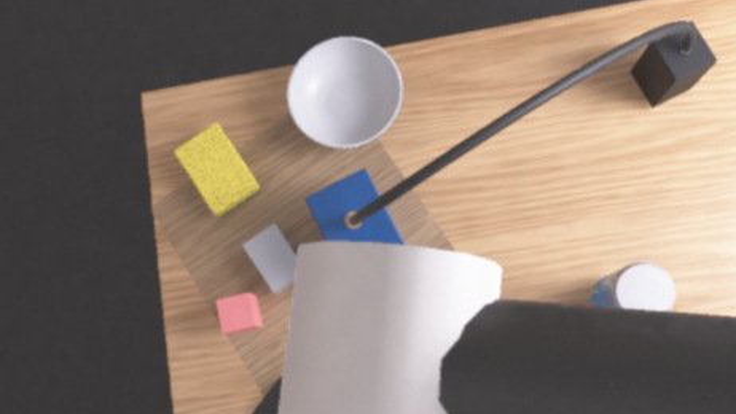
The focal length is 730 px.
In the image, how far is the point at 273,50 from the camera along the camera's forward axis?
1.84 meters

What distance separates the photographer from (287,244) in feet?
3.06

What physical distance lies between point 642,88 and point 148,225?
48.31 inches

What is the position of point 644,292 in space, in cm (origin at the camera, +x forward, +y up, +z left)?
(78.9, -9.2, -29.6)

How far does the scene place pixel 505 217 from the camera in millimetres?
942

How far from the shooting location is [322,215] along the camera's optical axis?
877 millimetres

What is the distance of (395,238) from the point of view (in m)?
0.86

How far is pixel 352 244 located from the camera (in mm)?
323

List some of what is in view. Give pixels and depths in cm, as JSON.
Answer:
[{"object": "cube", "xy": [239, 314], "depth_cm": 90.4}, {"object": "block", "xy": [273, 257], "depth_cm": 93.1}, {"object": "sponge", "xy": [217, 171], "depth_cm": 96.2}, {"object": "bowl", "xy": [344, 93], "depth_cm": 99.1}]

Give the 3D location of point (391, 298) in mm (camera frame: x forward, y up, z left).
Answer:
(314, -40, -10)

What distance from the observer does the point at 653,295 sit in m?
0.79

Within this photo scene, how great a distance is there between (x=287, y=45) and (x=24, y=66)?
27.13 inches

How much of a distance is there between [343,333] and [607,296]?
574mm

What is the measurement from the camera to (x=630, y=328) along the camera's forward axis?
309 mm

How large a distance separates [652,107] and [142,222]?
1246mm
